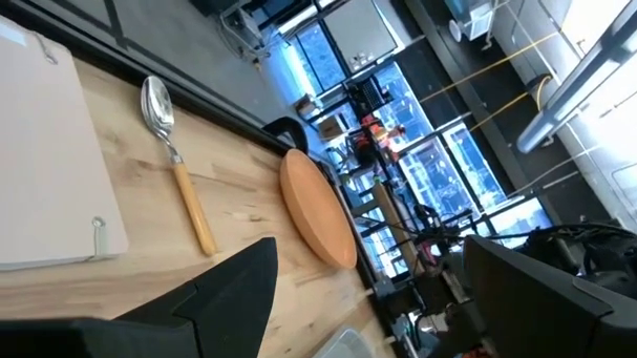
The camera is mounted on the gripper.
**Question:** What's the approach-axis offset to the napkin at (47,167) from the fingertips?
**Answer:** Approximately 10.9 centimeters

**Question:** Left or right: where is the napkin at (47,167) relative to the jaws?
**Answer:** Left

